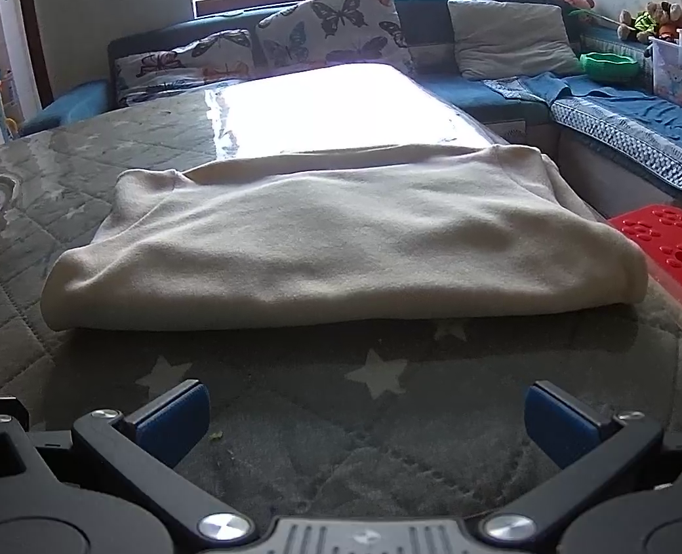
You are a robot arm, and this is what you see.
Checking: how far is pixel (655,332) from my camera right now?
1. 17.2cm
2. 25.0cm
=> 1
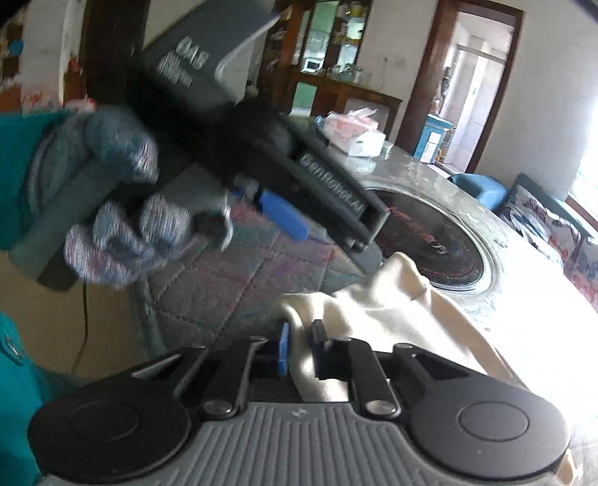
Checking: how far is pixel (330,79) from my camera right now?
1. 136.9cm
2. 84.7cm
3. 52.4cm
4. 221.4cm
=> 4
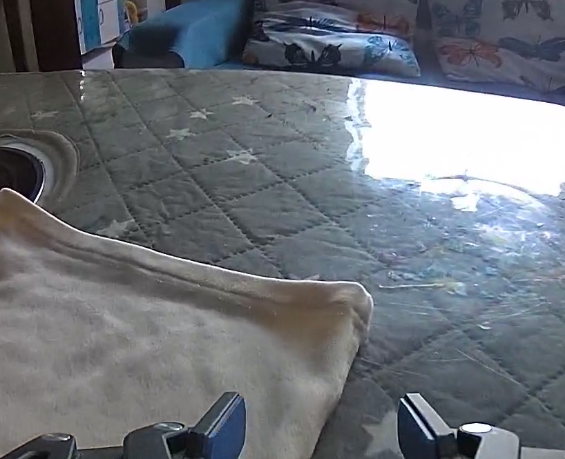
Checking: how far is pixel (99,17) from my camera right now?
1. 312.3cm
2. 175.4cm
=> 1
